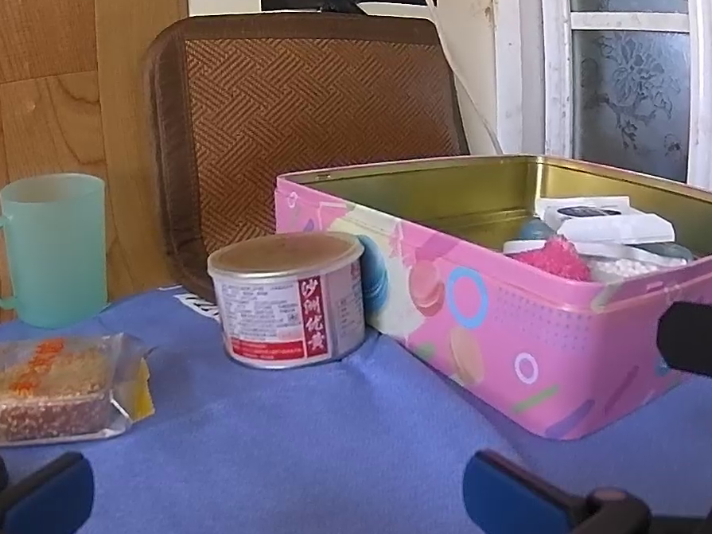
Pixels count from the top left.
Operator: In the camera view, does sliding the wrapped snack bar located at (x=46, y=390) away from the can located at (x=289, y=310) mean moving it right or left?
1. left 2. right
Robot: 1.
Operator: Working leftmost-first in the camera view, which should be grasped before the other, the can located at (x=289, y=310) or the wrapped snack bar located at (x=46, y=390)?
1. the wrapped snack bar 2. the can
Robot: 1.
